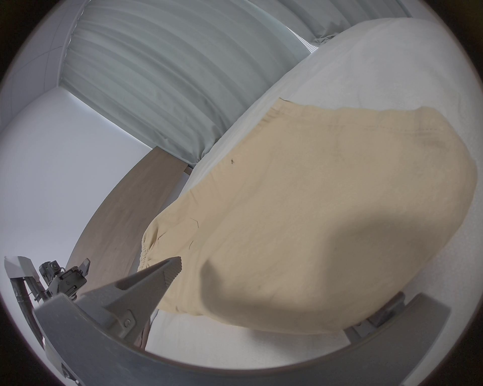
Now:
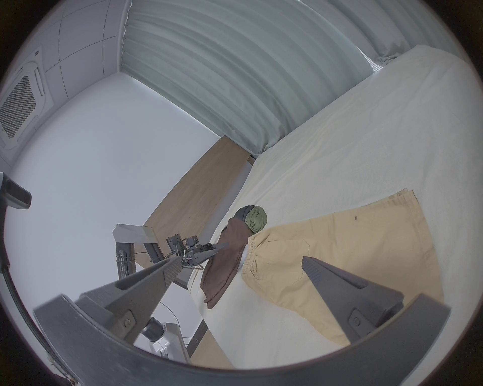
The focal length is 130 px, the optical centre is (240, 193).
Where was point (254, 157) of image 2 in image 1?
[192, 166]
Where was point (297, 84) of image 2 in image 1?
[227, 77]
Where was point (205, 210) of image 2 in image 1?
[133, 237]
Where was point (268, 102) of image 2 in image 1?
[198, 101]
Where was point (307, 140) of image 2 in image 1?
[237, 129]
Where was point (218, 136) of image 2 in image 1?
[150, 148]
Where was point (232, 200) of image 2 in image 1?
hidden
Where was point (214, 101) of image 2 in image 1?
[142, 108]
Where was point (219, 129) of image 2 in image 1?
[150, 139]
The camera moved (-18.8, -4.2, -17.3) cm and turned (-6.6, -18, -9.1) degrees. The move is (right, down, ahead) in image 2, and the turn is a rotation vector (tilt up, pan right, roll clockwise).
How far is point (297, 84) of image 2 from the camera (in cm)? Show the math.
Same point in image 1: (227, 77)
Lens distortion: too large to triangulate
Depth ≈ 77.8 cm
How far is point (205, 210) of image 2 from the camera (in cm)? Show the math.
Same point in image 1: (133, 237)
Lens distortion: too large to triangulate
Depth ≈ 106.5 cm
